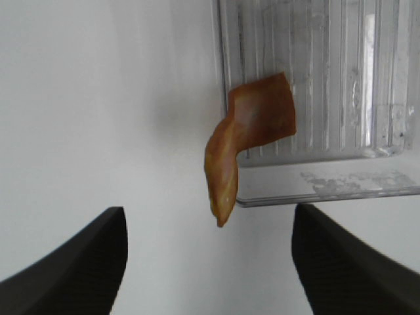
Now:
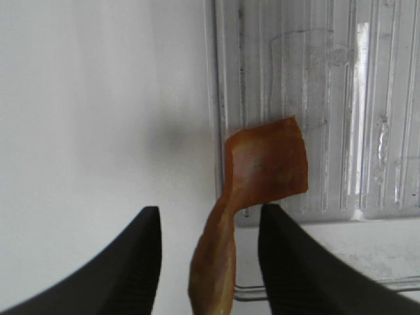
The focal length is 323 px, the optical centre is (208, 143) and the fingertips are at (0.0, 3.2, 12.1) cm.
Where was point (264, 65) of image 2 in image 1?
[258, 31]
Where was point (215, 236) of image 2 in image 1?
[220, 138]
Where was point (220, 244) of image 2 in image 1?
[226, 149]
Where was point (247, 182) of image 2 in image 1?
[247, 128]
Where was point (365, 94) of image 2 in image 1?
[339, 52]
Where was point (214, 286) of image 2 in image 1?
[221, 174]
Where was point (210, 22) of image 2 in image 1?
out of view
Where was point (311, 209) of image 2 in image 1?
[299, 151]
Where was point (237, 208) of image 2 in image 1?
[239, 149]
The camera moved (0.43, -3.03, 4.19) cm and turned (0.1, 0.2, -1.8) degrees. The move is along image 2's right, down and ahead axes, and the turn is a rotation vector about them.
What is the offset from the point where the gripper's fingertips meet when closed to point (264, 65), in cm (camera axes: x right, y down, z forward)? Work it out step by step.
Same point in image 1: (258, 31)
Lens distortion: small
Without the rotation = (258, 31) rotated by (-0.1, -0.2, 1.8) degrees = (260, 33)
Parallax in y = 33 - 65 = -32 px
Pixels from centre = 33 - 143 = -110 px
Depth = (focal length * move down - pixels from centre * move ahead) / parallax = (323 * (-3.03) - (-110) * 4.19) / (-32) = (-978.69 - (-460.9)) / (-32) = -517.79 / (-32) = 16.2 cm
Right of the camera = (x - centre x) * depth / focal length = (264 - 208) * 16.2 / 323 = 2.8 cm
Down from the camera = (y - centre y) * depth / focal length = (65 - 143) * 16.2 / 323 = -3.9 cm
From the fingertips = (right, down, depth) - fingertips = (2.8, -3.9, 16.2) - (0.0, 3.2, 12.1) = (2.8, -7.1, 4.1) cm
Between the fingers? no
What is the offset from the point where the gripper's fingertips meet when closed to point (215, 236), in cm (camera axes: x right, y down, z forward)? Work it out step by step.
Same point in image 1: (220, 138)
Lens distortion: small
Without the rotation = (220, 138) rotated by (-0.1, -0.2, 1.8) degrees = (219, 139)
Parallax in y = 139 - 236 = -97 px
Pixels from centre = 139 - 143 = -4 px
Depth = (focal length * move down - pixels from centre * move ahead) / parallax = (323 * (-3.03) - (-4) * 4.19) / (-97) = (-978.69 - (-16.76)) / (-97) = -961.93 / (-97) = 9.9 cm
Right of the camera = (x - centre x) * depth / focal length = (215 - 208) * 9.9 / 323 = 0.2 cm
Down from the camera = (y - centre y) * depth / focal length = (236 - 143) * 9.9 / 323 = 2.9 cm
From the fingertips = (right, down, depth) - fingertips = (0.2, 2.9, 9.9) - (0.0, 3.2, 12.1) = (0.2, -0.3, -2.2) cm
Between the fingers? maybe
